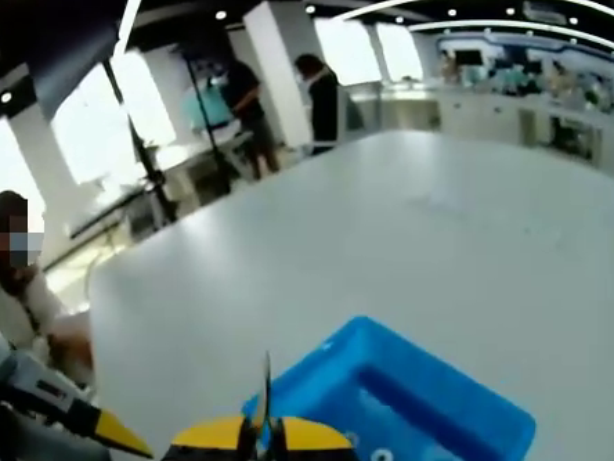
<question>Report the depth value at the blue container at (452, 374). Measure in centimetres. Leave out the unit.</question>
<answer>16.6</answer>
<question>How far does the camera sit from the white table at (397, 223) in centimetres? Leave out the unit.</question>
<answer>46.2</answer>
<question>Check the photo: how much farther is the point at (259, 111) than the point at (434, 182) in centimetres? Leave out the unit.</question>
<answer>182.6</answer>
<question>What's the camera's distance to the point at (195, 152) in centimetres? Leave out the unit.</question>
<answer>201.0</answer>
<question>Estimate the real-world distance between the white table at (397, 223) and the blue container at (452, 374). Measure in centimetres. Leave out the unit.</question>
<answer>31.8</answer>
